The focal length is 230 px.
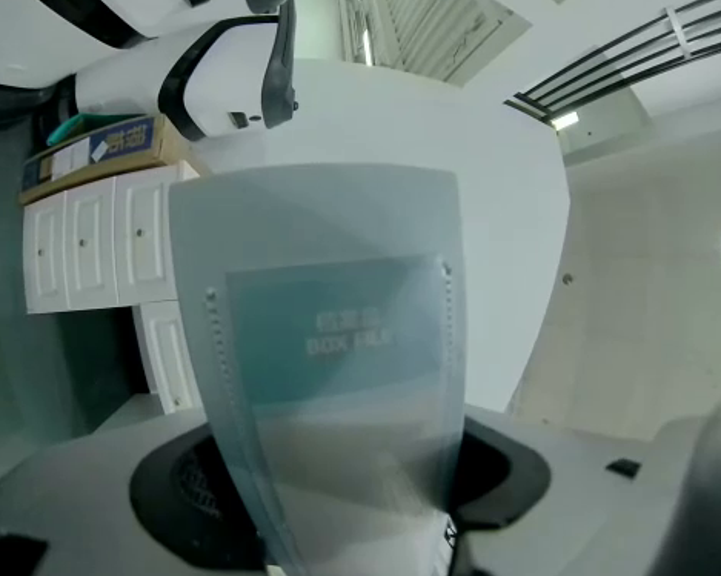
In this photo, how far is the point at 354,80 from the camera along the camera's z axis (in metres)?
1.129

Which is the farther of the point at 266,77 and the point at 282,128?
the point at 282,128

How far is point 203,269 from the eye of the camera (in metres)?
0.051

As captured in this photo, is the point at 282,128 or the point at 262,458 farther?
the point at 282,128

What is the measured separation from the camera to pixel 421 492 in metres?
0.072

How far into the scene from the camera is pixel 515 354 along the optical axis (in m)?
1.705

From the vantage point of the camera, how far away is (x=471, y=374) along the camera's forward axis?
1.531 metres

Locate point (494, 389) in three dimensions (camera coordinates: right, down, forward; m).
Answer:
(1.089, 0.814, 1.669)

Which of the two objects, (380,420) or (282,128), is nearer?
(380,420)

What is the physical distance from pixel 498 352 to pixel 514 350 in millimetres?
213

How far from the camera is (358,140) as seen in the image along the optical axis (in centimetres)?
117.4

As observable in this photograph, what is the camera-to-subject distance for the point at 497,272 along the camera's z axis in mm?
1498

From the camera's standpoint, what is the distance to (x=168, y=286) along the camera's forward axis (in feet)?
1.581

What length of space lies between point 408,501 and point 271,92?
3.624 ft

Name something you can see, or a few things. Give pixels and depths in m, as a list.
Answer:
- white panel (520, 220): 1.542 m

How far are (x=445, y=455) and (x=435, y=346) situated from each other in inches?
1.77

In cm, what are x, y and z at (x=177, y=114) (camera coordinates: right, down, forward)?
(-64.2, -63.1, 57.0)

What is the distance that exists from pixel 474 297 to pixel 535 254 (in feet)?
2.596
